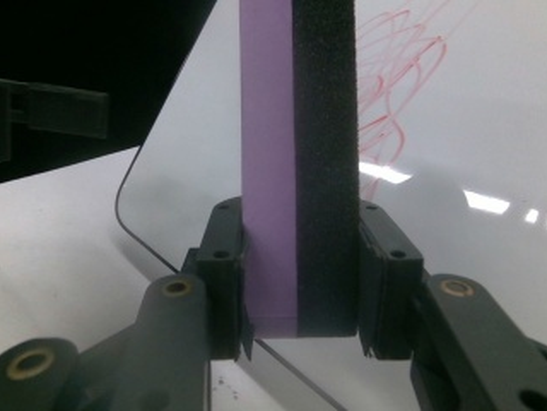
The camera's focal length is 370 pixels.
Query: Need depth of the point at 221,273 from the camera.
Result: 2.9 in
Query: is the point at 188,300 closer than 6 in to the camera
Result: yes
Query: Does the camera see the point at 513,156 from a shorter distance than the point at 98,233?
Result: yes
